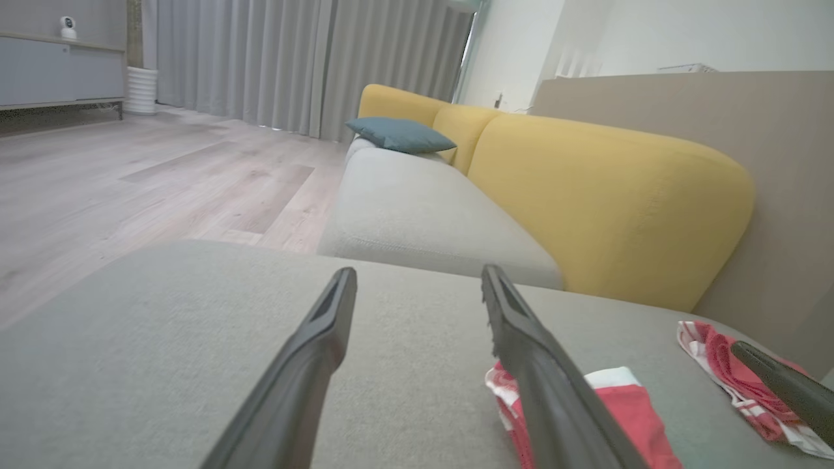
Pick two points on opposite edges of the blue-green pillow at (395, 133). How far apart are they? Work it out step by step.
Real size ~ 65.4 cm
Edge pixels: (346, 123), (455, 146)
Size in pixels = sqrt((455 - 346)**2 + (146 - 123)**2) = 111 px
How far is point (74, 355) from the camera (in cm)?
23.5
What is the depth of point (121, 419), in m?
0.20
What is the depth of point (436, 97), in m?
3.56
